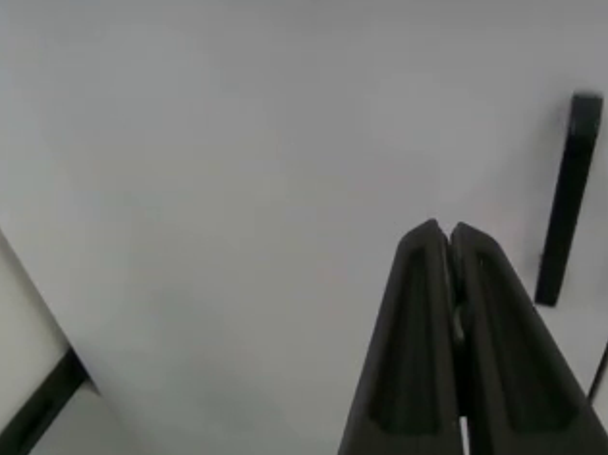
Prompt: From where this photo was taken, how far away is the spot at (431, 22)? Reply in plain English.
Response: Depth: 23.2 cm.

Prompt: How far does the spot at (62, 97) sit from the spot at (78, 274)? Reply in plain English.
Response: Around 15.5 cm.

Prompt: Please tell me the depth of the spot at (354, 230) as seen from the camera. Reply in plain English.
Response: I'd estimate 32.0 cm.

